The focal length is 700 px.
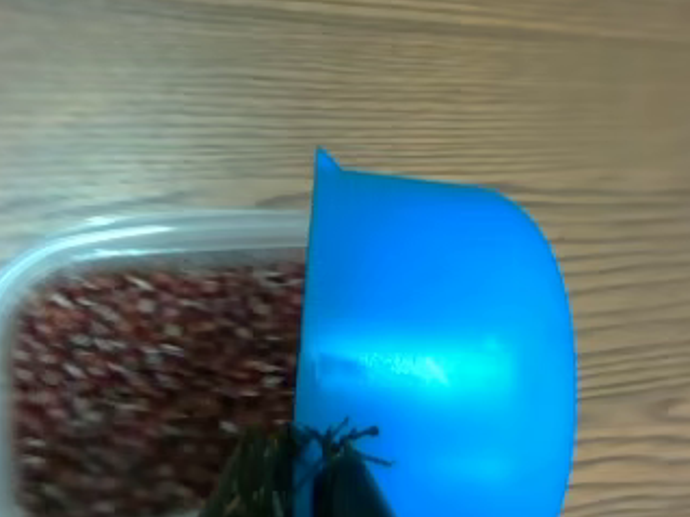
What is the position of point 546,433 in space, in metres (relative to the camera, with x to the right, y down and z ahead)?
(0.030, 0.026, 0.107)

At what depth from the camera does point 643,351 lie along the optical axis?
374 mm

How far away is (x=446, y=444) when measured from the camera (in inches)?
4.12

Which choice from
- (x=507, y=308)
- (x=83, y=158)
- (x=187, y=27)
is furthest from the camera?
(x=187, y=27)

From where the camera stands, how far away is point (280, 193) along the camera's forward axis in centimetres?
31.5

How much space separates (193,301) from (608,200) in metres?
0.23

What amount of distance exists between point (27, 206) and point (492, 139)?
22.2 cm

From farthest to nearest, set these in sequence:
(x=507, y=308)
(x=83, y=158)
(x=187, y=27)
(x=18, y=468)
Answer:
1. (x=187, y=27)
2. (x=83, y=158)
3. (x=18, y=468)
4. (x=507, y=308)

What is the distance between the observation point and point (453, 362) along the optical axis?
0.350ft

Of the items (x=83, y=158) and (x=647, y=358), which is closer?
(x=83, y=158)

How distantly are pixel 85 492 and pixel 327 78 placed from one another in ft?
0.67

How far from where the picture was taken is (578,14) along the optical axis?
388 millimetres

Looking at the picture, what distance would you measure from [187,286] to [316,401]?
0.17 meters

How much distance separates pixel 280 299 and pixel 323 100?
107mm

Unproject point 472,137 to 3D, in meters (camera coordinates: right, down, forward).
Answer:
(0.064, -0.061, 0.354)

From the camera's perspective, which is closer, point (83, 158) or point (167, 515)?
point (167, 515)

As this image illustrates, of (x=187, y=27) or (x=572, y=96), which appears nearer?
(x=187, y=27)

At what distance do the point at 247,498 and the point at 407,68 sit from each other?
0.984 ft

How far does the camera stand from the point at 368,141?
1.093 feet

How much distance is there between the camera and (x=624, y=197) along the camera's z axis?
38.2 centimetres

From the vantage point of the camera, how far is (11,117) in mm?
278

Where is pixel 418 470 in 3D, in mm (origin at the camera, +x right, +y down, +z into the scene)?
(11, 31, 105)

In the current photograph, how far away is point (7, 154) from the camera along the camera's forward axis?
0.906 feet
